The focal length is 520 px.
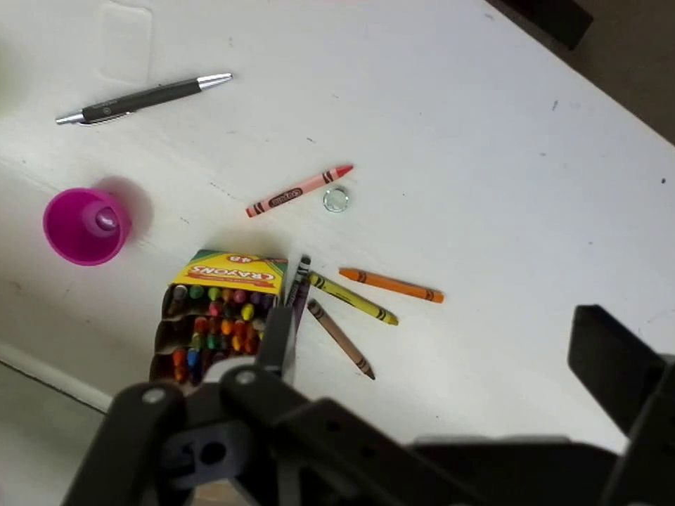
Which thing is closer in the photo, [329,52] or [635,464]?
[635,464]

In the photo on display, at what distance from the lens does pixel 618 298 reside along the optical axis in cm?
44.9

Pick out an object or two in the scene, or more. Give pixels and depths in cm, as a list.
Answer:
- pink wrapper (299, 192): 41.0 cm
- orange crayon (391, 284): 43.3 cm
- brown wax crayon (342, 339): 44.6 cm
- magenta plastic cup (69, 236): 39.9 cm
- long white worktop (518, 176): 41.8 cm
- greenish-yellow crayon (354, 299): 43.4 cm

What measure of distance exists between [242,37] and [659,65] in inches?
49.10

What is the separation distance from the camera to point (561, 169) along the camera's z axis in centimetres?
41.7

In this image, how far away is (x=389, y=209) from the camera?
422 mm

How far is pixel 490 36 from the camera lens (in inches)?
15.30

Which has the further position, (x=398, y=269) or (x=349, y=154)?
(x=398, y=269)

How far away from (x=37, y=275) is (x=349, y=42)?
314 mm

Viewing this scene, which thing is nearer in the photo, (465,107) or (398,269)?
(465,107)

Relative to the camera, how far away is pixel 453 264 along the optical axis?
43.6 centimetres

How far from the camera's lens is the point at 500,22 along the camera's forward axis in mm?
386

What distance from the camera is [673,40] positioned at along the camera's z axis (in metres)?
1.24

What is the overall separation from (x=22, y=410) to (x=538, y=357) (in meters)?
0.46

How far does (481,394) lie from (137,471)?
42.8 centimetres

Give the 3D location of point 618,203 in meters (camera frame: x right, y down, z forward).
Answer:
(0.232, -0.041, 0.427)

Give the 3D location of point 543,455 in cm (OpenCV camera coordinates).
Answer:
(3.7, 3.6, 9.2)

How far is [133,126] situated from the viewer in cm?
39.9
